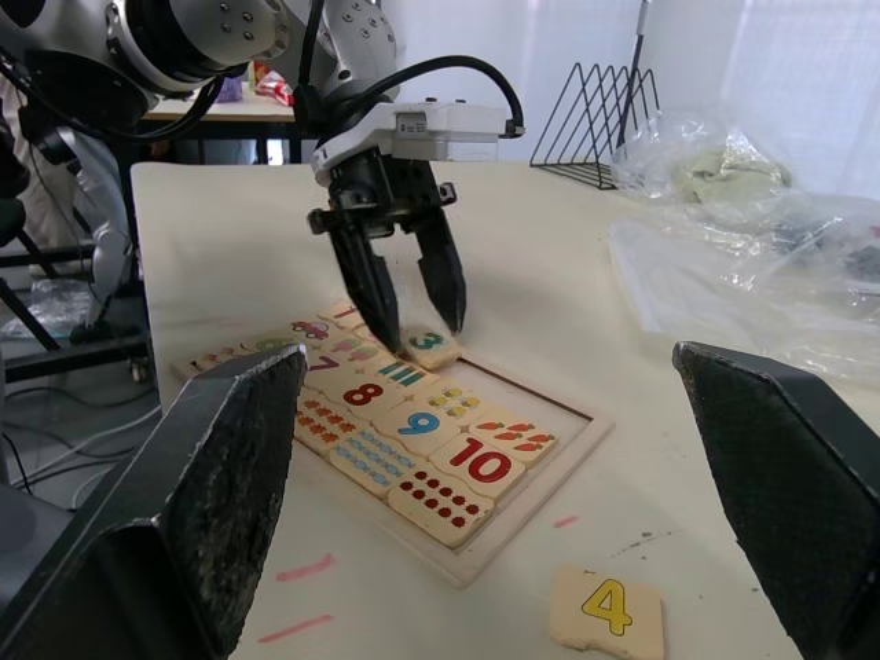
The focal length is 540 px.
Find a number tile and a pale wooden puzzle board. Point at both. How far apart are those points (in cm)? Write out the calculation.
Number tile: pixel (490, 473), depth ≈ 23.0 cm
Pale wooden puzzle board: pixel (582, 426), depth ≈ 27.1 cm
Offset across the image ≈ 5.2 cm
Depth offset = 27.1 − 23.0 = 4.1 cm
Total distance = √(offset across the image² + depth offset²) = √(5.2² + 4.1²) = 6.6 cm
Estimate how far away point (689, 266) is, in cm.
46.9
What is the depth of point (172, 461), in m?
0.062
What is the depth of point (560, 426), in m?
0.269
